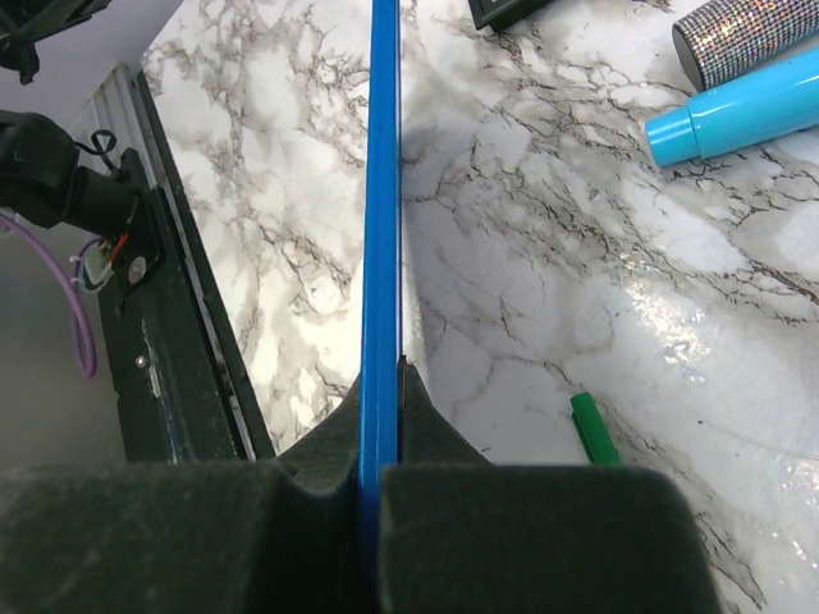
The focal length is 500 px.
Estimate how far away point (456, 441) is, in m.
0.088
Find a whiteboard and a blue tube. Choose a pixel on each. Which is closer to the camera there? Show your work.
Whiteboard: pixel (381, 192), depth: about 9.3 cm
Blue tube: pixel (736, 115), depth: about 22.9 cm
Compare the depths: 9.3 < 22.9
Closer to the camera: whiteboard
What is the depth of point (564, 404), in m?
0.263
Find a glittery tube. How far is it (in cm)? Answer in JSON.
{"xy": [749, 39], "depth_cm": 23.3}
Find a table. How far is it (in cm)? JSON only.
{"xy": [512, 256], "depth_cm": 30.1}
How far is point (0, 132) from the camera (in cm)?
43.4
